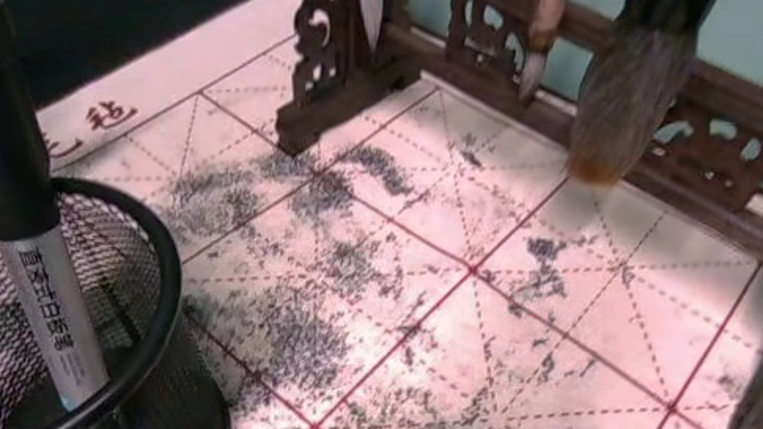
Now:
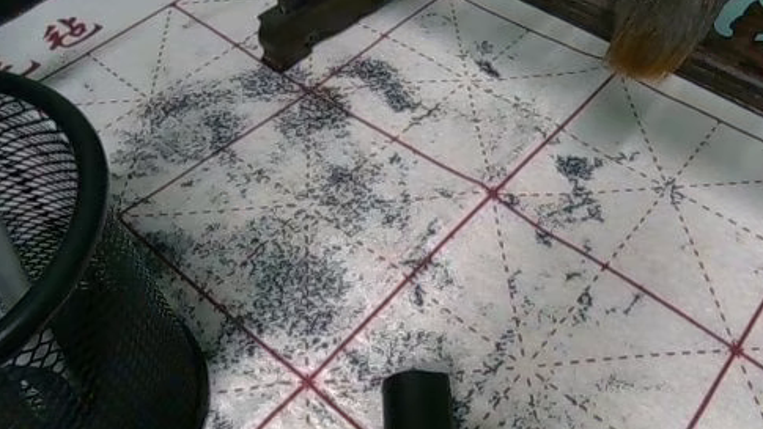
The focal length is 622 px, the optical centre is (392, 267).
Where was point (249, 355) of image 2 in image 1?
[265, 405]
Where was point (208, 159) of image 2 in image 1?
[231, 233]
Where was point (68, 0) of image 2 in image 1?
[107, 86]
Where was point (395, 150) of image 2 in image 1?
[391, 229]
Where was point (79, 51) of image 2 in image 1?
[117, 131]
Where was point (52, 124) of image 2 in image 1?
[134, 224]
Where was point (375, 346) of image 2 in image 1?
[371, 399]
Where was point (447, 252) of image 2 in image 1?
[433, 320]
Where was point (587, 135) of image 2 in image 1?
[554, 221]
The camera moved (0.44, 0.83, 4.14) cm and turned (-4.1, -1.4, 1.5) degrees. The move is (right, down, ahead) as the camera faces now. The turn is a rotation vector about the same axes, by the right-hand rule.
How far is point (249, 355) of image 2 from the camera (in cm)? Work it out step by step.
Same point in image 1: (265, 405)
Lens distortion: small
With the camera's turn undone = (265, 405) rotated by (4.1, 1.4, -1.5) degrees = (285, 361)
Disparity in x = 285 - 249 = 36 px
Pixels from centre = 285 - 392 = -107 px
Depth = (focal length · move right - pixels from centre · move ahead) / disparity = (622 · 0.44 - (-107) · 4.14) / 36 = (273.68 - (-442.98)) / 36 = 716.66 / 36 = 19.9 cm
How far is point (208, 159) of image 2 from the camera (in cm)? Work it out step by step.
Same point in image 1: (231, 233)
Lens distortion: small
With the camera's turn undone = (231, 233) rotated by (4.1, 1.4, -1.5) degrees = (245, 192)
Disparity in x = 245 - 208 = 37 px
Pixels from centre = 245 - 392 = -147 px
Depth = (focal length · move right - pixels from centre · move ahead) / disparity = (622 · 0.44 - (-147) · 4.14) / 37 = (273.68 - (-608.58)) / 37 = 882.26 / 37 = 23.8 cm
